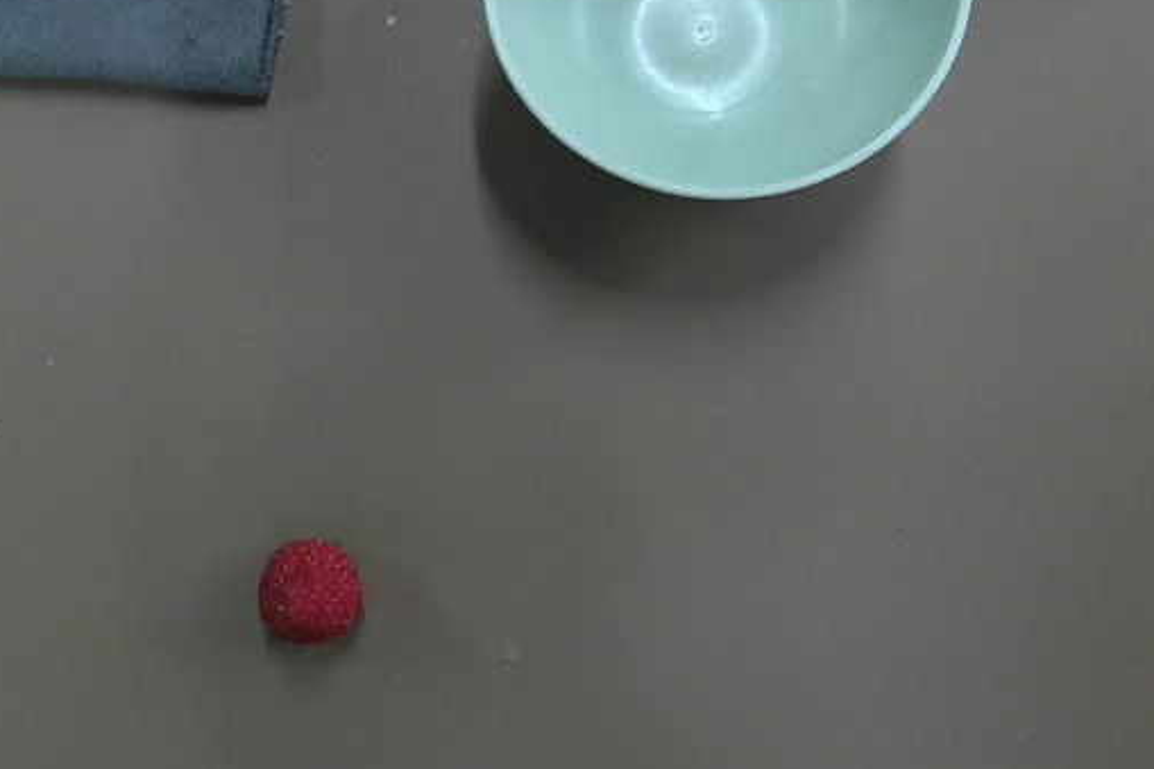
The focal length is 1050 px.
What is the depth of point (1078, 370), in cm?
31.7
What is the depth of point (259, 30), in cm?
35.2
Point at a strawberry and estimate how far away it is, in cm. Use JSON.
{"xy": [311, 590], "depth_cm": 30.7}
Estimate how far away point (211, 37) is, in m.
0.355
